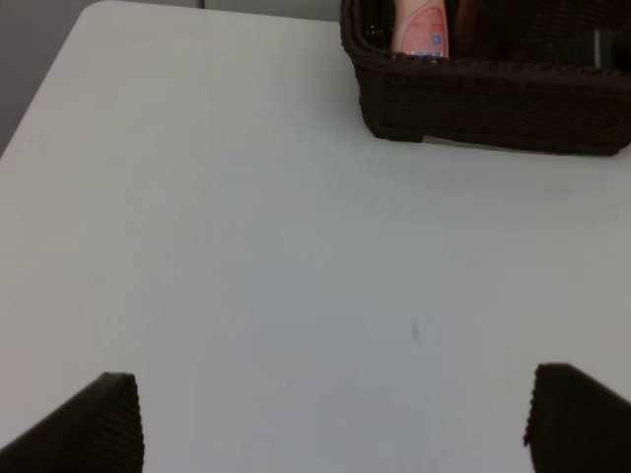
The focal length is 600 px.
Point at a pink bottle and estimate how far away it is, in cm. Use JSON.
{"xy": [419, 34], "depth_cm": 55.3}
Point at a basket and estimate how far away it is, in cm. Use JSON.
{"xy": [528, 107], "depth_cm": 49.6}
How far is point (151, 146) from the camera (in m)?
0.520
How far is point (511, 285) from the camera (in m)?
0.453
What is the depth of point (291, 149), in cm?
53.1
